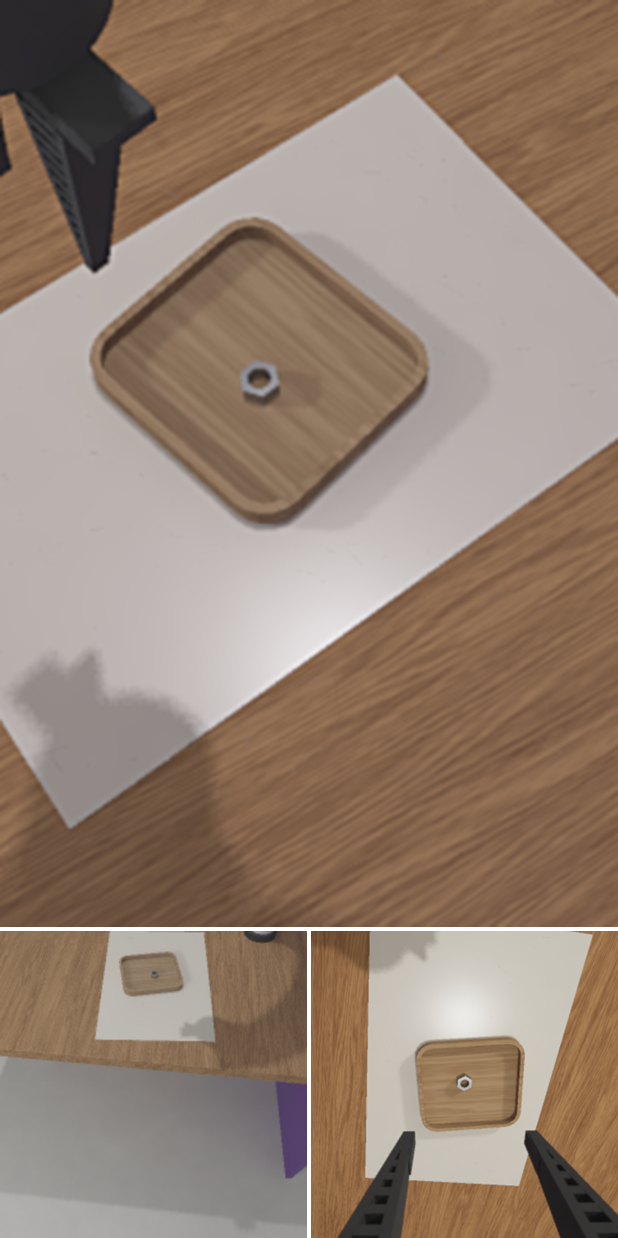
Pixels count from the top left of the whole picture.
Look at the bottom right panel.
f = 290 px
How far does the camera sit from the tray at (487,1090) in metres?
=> ~0.420 meters.
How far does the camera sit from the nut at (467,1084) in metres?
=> ~0.407 meters.
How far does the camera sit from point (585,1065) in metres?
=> ~0.427 meters.
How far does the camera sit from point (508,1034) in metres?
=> ~0.393 meters.
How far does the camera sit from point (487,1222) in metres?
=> ~0.536 meters.
